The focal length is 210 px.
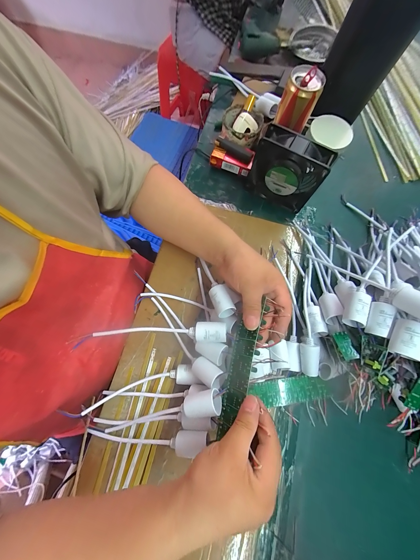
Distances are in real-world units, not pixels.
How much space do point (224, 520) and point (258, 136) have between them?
559mm

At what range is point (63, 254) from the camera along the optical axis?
21.6 centimetres

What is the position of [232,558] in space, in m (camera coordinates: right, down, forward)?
(0.030, 0.368, 0.275)

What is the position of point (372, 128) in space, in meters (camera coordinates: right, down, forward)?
(0.371, -0.346, 0.474)

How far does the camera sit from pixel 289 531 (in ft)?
0.938

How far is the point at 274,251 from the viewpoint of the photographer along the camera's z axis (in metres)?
0.387

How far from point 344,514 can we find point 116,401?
0.365 m

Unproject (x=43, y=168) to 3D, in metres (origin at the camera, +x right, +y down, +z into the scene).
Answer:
(-0.149, -0.099, 0.185)

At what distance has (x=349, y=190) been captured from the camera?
0.484m

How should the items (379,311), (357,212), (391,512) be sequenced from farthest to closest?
(357,212)
(391,512)
(379,311)

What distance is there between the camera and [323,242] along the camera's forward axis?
40.6 cm

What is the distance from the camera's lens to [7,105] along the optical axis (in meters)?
0.161

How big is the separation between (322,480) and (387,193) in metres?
0.564

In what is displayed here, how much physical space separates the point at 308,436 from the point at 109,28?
1923 millimetres

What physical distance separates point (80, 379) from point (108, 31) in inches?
69.69

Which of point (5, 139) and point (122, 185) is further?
point (122, 185)

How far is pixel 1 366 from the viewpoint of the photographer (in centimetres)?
19.5

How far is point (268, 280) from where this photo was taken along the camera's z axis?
0.889ft

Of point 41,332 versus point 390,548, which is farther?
point 390,548

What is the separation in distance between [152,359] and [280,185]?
375 millimetres

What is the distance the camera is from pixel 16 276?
0.179 m

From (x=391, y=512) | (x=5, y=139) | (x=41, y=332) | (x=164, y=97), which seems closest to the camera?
(x=5, y=139)

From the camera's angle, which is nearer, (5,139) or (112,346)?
(5,139)
